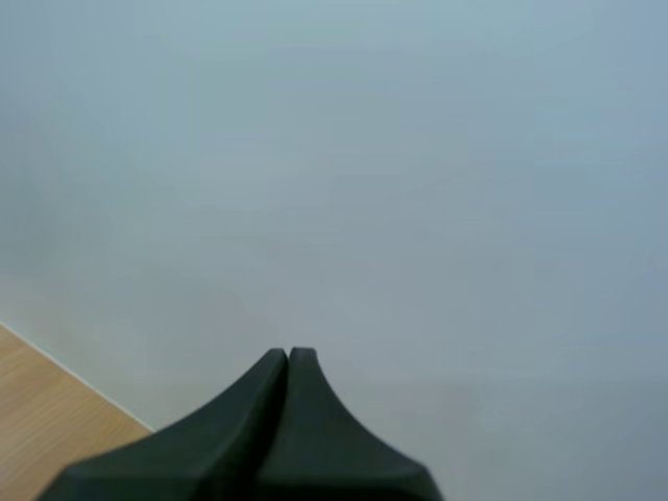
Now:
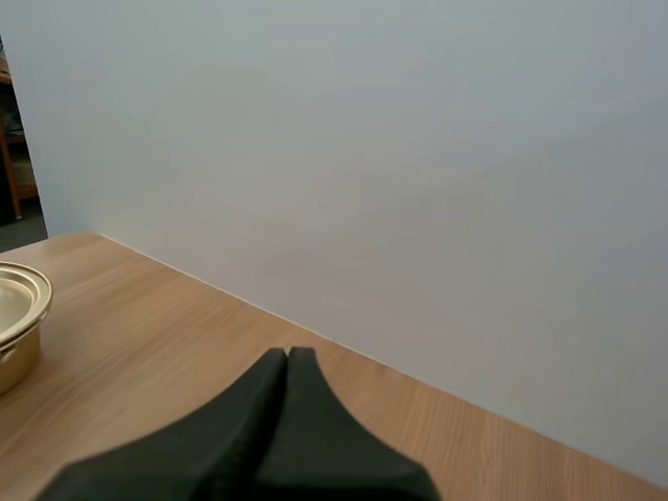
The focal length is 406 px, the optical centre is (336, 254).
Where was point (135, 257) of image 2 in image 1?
[25, 345]
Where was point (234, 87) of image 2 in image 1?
[84, 208]
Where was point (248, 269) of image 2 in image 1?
[141, 392]
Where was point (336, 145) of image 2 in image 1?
[209, 309]
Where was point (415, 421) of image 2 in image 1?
out of view
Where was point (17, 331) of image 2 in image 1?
out of view
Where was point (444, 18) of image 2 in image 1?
[326, 202]
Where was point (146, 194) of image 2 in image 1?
[25, 286]
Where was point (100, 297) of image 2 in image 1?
out of view
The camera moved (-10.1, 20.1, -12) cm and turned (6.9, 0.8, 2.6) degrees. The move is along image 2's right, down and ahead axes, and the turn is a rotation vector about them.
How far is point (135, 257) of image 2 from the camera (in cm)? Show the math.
In image 1: (25, 345)
Lens distortion: small
With the camera's turn undone = (25, 345) rotated by (-6.9, -0.8, -2.6) degrees = (10, 414)
Disparity in y = 414 - 257 = 157 px
Pixels from centre = 414 - 254 = 160 px
Depth = (focal length · move down - pixels from centre · move ahead) / disparity = (406 · 20.1 - 160 · (-12)) / 157 = (8160.6 - (-1920)) / 157 = 10080.6 / 157 = 64.2 cm
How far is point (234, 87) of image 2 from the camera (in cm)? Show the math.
In image 1: (84, 208)
Lens distortion: small
With the camera's turn undone = (84, 208) rotated by (-6.9, -0.8, -2.6) degrees = (77, 269)
Disparity in y = 269 - 87 = 182 px
Pixels from centre = 269 - 254 = 15 px
Depth = (focal length · move down - pixels from centre · move ahead) / disparity = (406 · 20.1 - 15 · (-12)) / 182 = (8160.6 - (-180)) / 182 = 8340.6 / 182 = 45.8 cm
